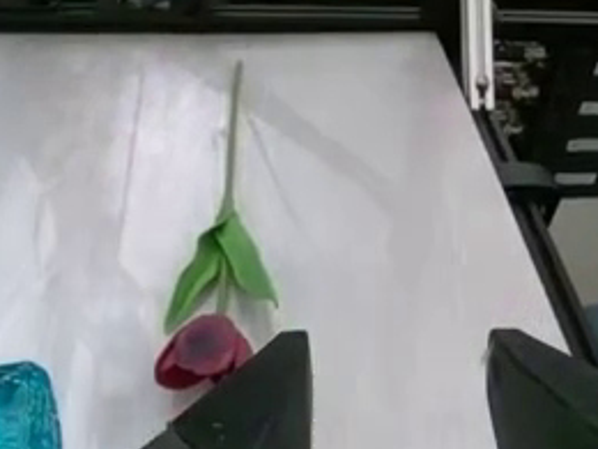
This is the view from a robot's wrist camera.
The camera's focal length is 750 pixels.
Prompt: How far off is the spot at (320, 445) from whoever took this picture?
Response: around 14.1 inches

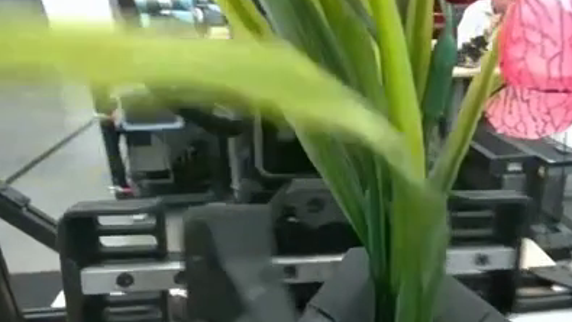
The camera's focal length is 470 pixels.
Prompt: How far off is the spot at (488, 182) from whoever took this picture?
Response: around 81.2 inches

